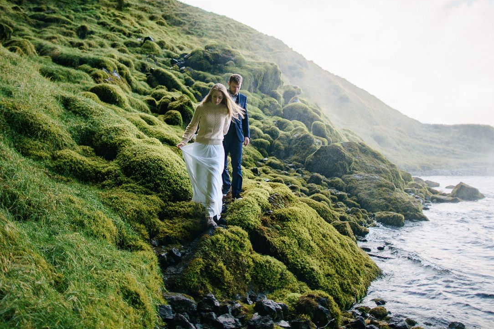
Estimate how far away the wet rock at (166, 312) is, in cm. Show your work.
Edges: (165, 304), (165, 321)
True size ≈ 27.9 cm
Apparent size = 321 - 304 = 17 px
Focal length ≈ 300 px
Distance from the camera = focal length · true size / apparent size = 300 · 27.9 / 17 = 492.4 cm
